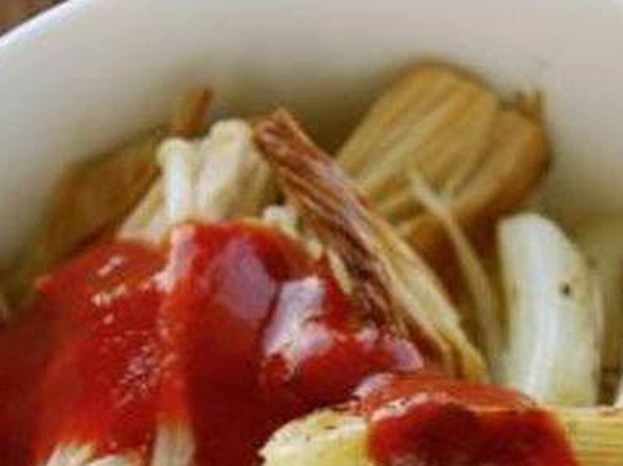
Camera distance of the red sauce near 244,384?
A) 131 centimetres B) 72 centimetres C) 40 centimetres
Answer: C)
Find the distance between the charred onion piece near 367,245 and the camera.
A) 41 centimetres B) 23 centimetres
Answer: A)
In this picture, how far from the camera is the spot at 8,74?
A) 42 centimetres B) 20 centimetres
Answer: A)
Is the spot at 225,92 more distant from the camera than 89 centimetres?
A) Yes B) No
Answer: B)
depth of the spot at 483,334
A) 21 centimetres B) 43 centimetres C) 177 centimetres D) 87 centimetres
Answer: B)
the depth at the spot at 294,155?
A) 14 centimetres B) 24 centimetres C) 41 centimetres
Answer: C)
